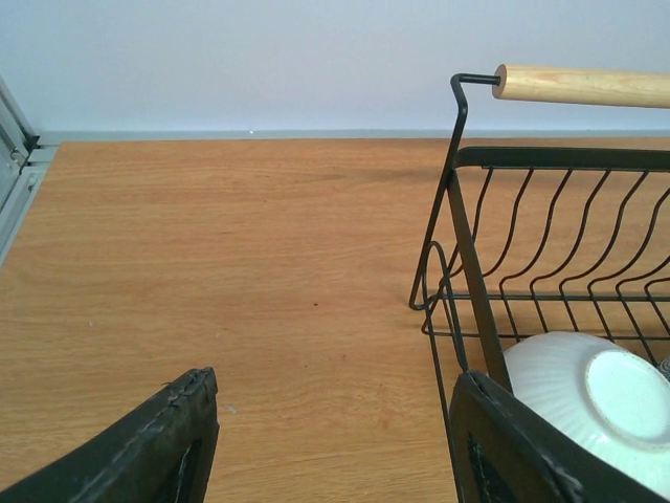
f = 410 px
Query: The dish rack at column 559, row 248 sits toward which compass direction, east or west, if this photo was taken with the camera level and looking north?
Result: east
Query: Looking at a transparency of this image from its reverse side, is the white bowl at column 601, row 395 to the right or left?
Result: left
